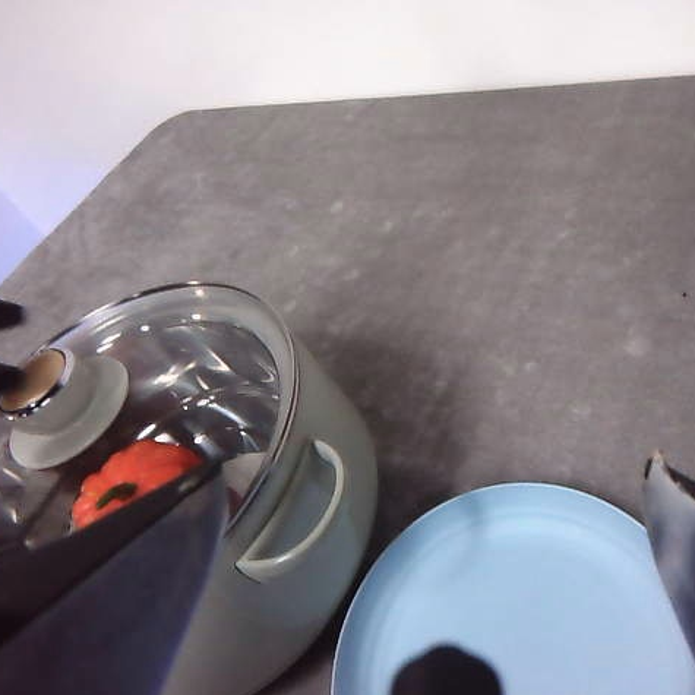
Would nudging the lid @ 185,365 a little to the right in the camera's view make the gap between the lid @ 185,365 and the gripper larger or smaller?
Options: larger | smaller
smaller
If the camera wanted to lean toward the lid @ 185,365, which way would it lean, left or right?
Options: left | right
left
